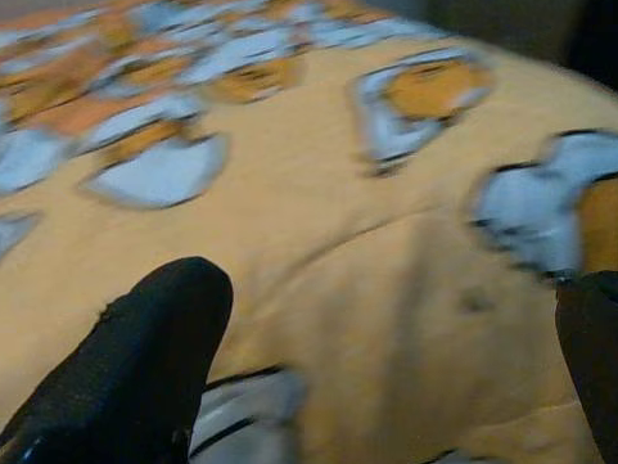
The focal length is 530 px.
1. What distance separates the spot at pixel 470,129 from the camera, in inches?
18.5in
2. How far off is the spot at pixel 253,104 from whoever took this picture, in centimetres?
58.6cm
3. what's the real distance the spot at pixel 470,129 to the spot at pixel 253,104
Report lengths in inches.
9.5in
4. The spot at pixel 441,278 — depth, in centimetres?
38.3cm
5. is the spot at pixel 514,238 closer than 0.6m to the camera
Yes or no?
yes
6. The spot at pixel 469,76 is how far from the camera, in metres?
0.548m
